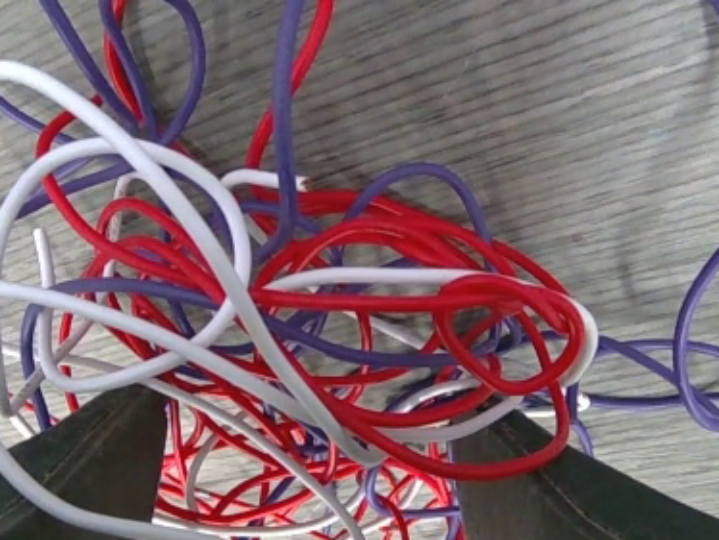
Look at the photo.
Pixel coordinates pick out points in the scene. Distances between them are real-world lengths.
Q: Report the point-to-point distance between the spot at (x=264, y=27) and the spot at (x=370, y=91).
A: 1.8 cm.
Q: Estimate, in the real 3D scene, the distance from the spot at (x=412, y=168) to the spot at (x=523, y=2).
A: 2.9 cm.
Q: How far apart, point to point, are the spot at (x=462, y=135) and the spot at (x=454, y=264)?
A: 2.0 cm.
Q: What is the depth value of the spot at (x=554, y=66)?
A: 10.9 cm.
Q: Tell me if the spot at (x=264, y=27) is beyond 5 cm from the camera.
A: Yes.
Q: How far away does the spot at (x=454, y=264) sit from the point where this was shot?
A: 11.8 cm.
Q: Quick one: depth of the spot at (x=370, y=91)?
A: 11.5 cm.
